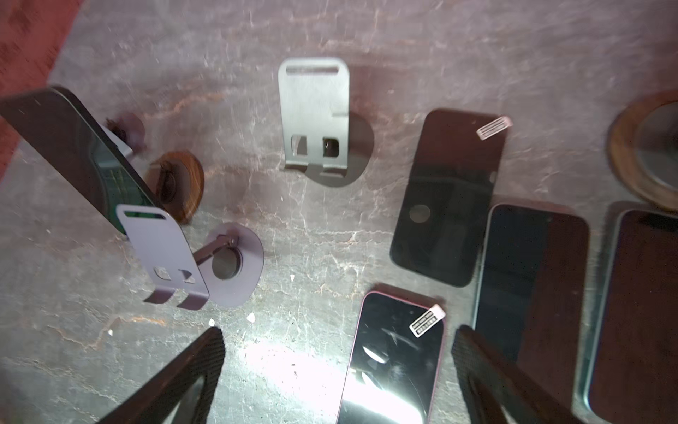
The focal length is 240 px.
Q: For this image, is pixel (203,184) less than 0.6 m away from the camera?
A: yep
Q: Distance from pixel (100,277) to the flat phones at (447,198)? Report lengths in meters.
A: about 0.426 m
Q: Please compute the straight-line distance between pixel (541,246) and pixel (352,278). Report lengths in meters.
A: about 0.158 m
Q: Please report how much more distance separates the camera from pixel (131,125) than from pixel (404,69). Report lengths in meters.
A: about 0.086 m
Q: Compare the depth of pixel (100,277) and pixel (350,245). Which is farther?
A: pixel (100,277)
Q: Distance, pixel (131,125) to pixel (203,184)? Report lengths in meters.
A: about 0.164 m
